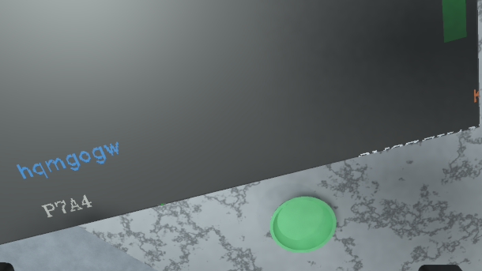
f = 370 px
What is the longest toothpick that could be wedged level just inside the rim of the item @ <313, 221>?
51 millimeters
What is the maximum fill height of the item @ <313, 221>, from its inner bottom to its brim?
8 millimeters
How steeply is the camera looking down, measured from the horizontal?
70 deg
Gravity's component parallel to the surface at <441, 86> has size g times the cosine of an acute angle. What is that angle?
90 deg
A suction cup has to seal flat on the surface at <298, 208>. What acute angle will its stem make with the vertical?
0 deg
